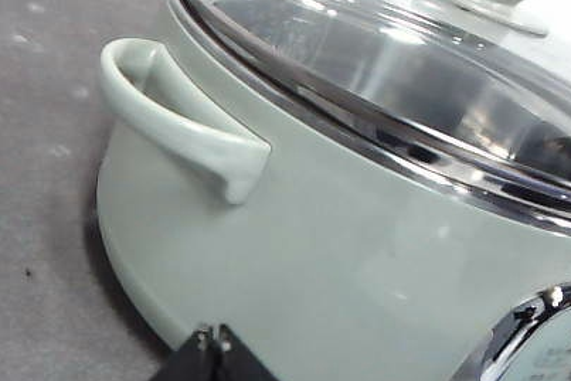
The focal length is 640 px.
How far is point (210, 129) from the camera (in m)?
0.196
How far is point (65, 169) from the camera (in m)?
0.372
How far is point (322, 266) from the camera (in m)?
0.209
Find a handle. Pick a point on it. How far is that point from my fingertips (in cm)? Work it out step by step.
Where the fingertips would meet: pixel (212, 346), depth ≈ 13.3 cm
Handle: pixel (140, 72), depth ≈ 24.0 cm
Ahead = object depth - fingertip depth = 24.0 - 13.3 = 10.7 cm
Right of the fingertips ≈ -2.7 cm
Down from the fingertips ≈ -8.1 cm
Straight-line distance = √(ahead² + right² + down²) = √(10.7² + (-2.7)² + (-8.1)²) = 13.7 cm
